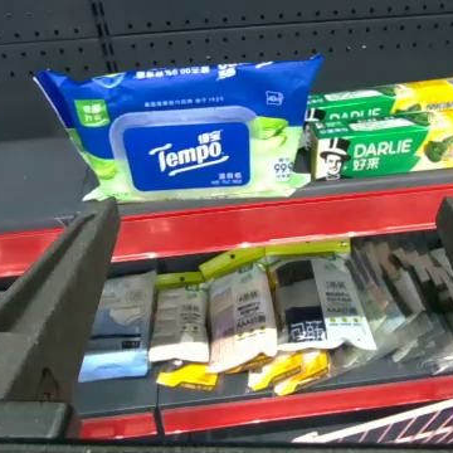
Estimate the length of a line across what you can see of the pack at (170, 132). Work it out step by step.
True size ≈ 18.9 cm
Opposite edges: (71, 138), (302, 126)
Apparent size = sqrt((302 - 71)^2 + (138 - 126)^2) = 231 px
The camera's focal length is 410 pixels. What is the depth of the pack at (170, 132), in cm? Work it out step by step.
Depth = focal length * true size / apparent size = 410 * 18.9 / 231 = 33.5 cm
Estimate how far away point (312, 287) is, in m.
0.701
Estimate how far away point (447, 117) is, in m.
0.399
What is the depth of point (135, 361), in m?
0.706
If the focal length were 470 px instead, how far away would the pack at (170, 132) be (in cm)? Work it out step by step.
Depth = focal length * true size / apparent size = 470 * 18.9 / 231 = 38.5 cm
